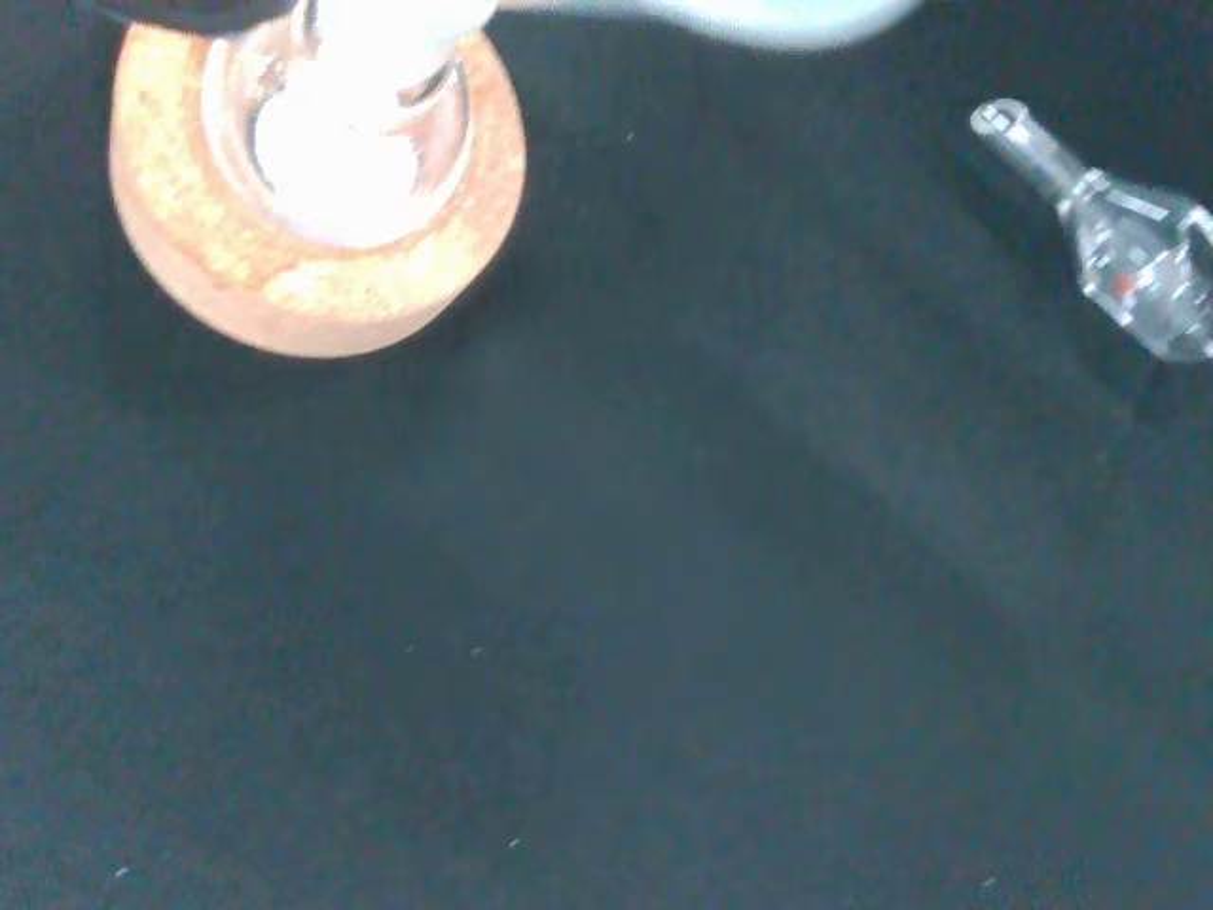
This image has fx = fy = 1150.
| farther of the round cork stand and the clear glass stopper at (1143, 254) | the clear glass stopper |
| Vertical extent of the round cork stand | 3 cm |
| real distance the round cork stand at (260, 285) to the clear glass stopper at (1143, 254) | 26 cm |
